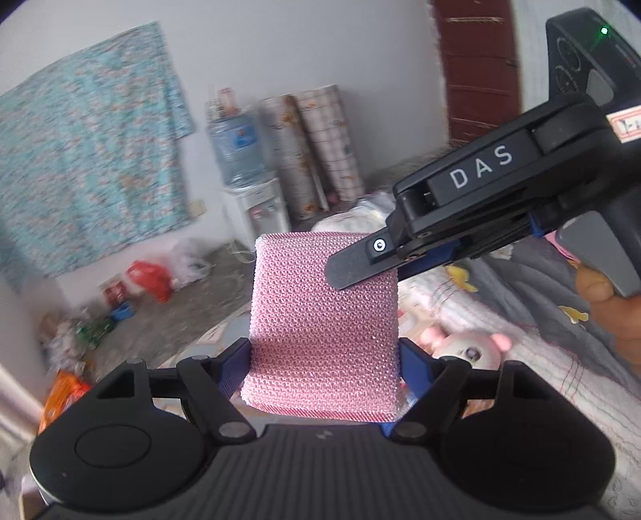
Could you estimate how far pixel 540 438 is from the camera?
1.88 inches

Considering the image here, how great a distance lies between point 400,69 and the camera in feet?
5.790

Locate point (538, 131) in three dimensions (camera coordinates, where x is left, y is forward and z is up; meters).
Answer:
(-0.060, 0.061, 0.040)

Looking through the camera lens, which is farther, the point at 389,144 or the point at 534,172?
the point at 389,144

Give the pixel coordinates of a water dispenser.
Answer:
(257, 208)

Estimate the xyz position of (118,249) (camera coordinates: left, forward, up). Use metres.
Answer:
(1.124, 1.349, 0.135)

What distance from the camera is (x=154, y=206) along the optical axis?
4.517 feet

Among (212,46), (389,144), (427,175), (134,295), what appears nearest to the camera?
(427,175)

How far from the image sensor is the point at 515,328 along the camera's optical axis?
324 millimetres

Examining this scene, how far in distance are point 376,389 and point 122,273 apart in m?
1.733

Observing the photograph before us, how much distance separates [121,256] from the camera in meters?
1.374

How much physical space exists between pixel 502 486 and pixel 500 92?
102.65 inches

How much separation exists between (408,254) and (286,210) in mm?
1673

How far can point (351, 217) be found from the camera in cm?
57.0

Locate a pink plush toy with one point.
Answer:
(469, 352)

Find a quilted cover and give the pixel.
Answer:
(551, 365)

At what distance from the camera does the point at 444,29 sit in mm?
1706

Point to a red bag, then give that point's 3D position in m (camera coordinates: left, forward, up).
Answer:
(150,280), at (0.915, 1.384, -0.034)

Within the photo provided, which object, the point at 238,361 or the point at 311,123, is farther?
the point at 311,123

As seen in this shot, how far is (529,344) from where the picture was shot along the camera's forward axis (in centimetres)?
30.6

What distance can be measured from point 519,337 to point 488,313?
54mm
